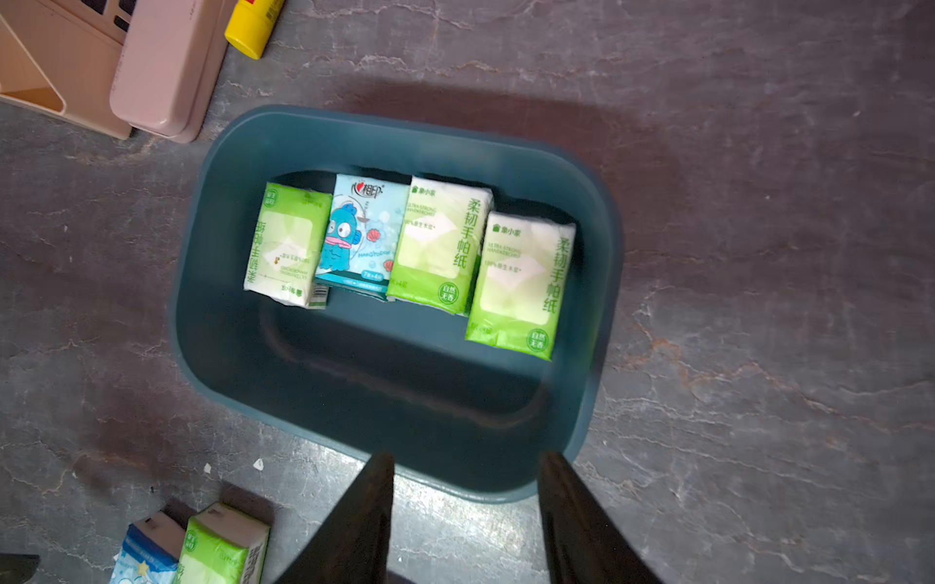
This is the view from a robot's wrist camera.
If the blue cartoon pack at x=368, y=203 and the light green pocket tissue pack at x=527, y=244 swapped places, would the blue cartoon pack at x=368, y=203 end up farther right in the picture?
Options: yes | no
yes
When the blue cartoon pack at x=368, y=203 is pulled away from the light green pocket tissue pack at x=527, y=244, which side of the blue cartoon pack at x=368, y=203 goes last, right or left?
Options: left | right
right
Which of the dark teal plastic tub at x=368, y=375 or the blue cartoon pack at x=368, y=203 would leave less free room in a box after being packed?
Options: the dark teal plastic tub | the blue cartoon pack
the dark teal plastic tub
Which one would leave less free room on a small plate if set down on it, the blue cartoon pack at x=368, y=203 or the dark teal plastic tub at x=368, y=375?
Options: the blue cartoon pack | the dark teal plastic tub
the dark teal plastic tub
